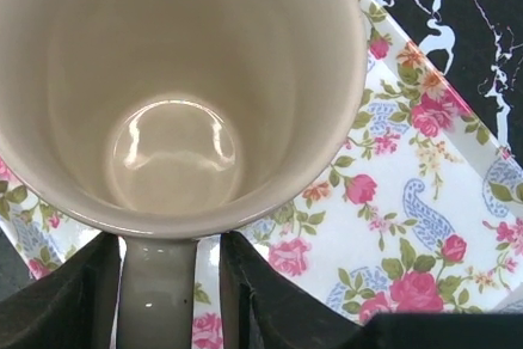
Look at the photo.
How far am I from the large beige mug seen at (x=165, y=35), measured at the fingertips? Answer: About 6.4 cm straight-line.
